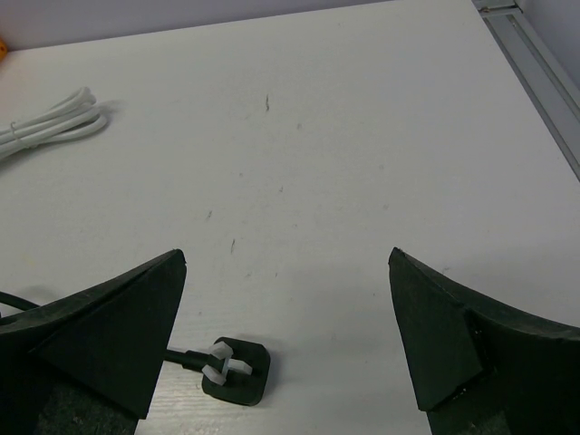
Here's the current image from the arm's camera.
Prompt: quick check: the spot at pixel x=420, y=30 or the spot at pixel x=61, y=255 closer to cam? Reply in plain English.
Response: Comparing the spot at pixel x=420, y=30 with the spot at pixel x=61, y=255, the nearer to the camera is the spot at pixel x=61, y=255.

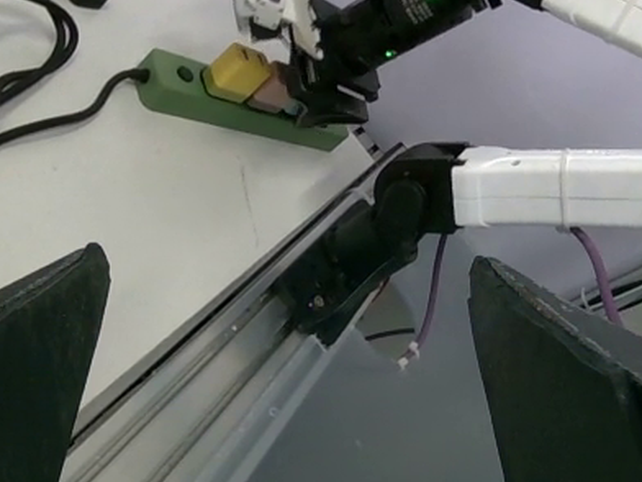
Prompt: quick check: the spot at pixel x=521, y=231 or the spot at pixel x=354, y=199 closer to cam? Reply in plain English.
Response: Comparing the spot at pixel x=521, y=231 with the spot at pixel x=354, y=199, the nearer to the camera is the spot at pixel x=354, y=199.

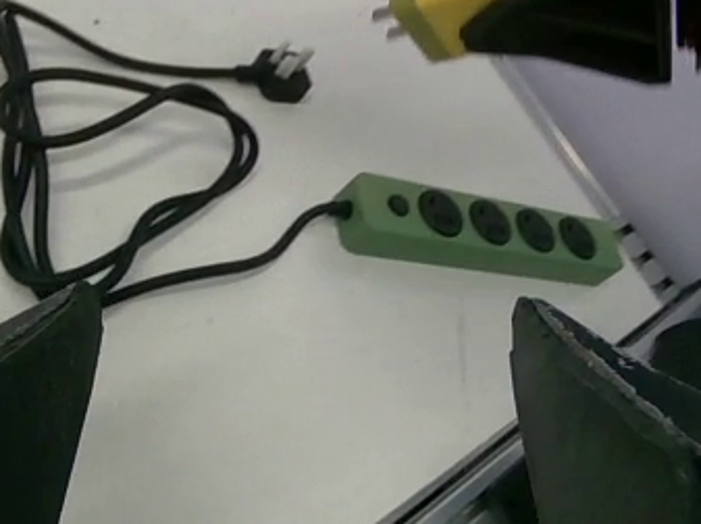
Prompt: quick check: the spot at pixel x=454, y=28 or the spot at pixel x=362, y=171 closer to cam? Reply in plain English.
Response: Comparing the spot at pixel x=454, y=28 with the spot at pixel x=362, y=171, the nearer to the camera is the spot at pixel x=454, y=28.

